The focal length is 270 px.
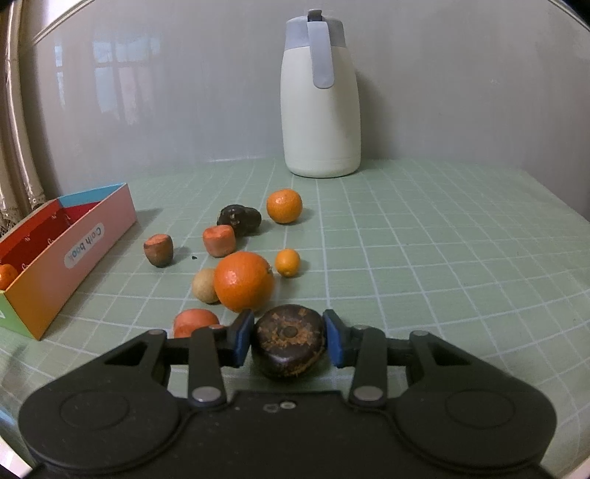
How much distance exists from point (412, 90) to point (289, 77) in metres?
0.251

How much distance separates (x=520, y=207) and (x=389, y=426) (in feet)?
1.356

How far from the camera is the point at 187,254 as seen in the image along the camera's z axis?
0.259 meters

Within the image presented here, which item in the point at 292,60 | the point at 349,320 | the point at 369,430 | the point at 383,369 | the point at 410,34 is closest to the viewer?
the point at 369,430

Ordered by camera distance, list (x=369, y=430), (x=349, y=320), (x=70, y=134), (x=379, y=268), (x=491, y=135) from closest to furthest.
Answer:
(x=369, y=430), (x=349, y=320), (x=379, y=268), (x=491, y=135), (x=70, y=134)

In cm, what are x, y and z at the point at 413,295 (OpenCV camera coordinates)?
(9.2, 3.2, 18.5)

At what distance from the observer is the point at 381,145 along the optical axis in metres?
0.485

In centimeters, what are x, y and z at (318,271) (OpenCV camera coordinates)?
(2.5, 1.6, 22.1)

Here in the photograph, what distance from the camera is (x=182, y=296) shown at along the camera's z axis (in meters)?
0.206

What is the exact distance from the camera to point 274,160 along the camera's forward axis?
0.518m

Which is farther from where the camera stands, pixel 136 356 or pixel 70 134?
pixel 70 134

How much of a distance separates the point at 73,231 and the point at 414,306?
12.32 inches

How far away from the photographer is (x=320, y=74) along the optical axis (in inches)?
11.27

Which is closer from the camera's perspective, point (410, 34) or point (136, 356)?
point (136, 356)

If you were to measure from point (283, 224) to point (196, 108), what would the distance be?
363 mm

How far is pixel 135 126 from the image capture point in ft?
1.642

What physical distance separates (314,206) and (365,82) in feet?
0.976

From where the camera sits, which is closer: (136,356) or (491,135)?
(136,356)

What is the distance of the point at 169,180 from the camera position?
0.491 m

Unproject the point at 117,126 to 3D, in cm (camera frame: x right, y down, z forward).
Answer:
(-39.6, -29.1, 50.1)

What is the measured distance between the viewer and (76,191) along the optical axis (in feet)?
1.961

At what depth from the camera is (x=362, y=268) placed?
0.717 feet

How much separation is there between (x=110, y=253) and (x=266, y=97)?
15.12 inches
